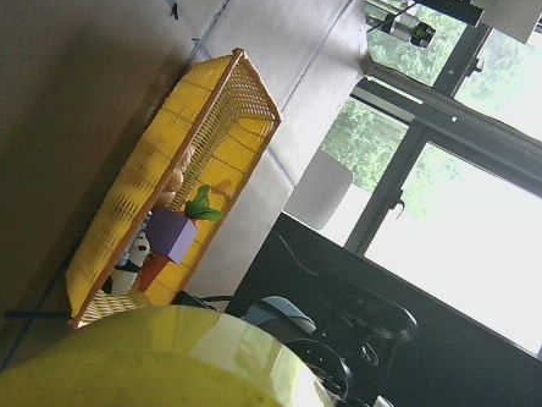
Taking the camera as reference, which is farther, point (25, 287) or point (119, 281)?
point (119, 281)

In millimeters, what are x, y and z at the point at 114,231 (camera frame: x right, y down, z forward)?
(-154, 28, 565)

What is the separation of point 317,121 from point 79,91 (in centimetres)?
57.8

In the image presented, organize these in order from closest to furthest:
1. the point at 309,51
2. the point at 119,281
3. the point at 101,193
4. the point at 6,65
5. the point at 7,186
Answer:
the point at 6,65
the point at 7,186
the point at 101,193
the point at 119,281
the point at 309,51

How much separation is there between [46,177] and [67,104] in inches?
2.74

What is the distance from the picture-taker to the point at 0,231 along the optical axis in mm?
498

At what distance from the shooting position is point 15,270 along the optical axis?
0.53 metres

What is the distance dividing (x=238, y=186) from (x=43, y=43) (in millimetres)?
348

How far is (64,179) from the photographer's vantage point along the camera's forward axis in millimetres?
540

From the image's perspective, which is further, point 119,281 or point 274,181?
point 274,181

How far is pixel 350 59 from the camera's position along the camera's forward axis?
3.416 ft

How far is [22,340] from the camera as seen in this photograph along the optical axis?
0.61 m

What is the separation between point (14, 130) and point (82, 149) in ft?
0.28

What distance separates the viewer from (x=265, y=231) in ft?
3.36

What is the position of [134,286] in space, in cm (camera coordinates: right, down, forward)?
(-17.0, 10.4, 71.6)

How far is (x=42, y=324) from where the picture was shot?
62.9 cm

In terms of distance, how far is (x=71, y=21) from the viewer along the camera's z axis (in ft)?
1.54

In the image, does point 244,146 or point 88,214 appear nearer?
point 88,214

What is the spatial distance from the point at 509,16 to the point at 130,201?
1.07 m

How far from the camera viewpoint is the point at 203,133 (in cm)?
72.1

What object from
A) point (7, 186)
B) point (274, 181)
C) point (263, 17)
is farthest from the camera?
point (274, 181)

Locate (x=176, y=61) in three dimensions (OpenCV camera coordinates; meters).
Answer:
(-0.102, -0.152, 0.615)

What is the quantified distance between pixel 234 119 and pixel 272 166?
19.5 cm
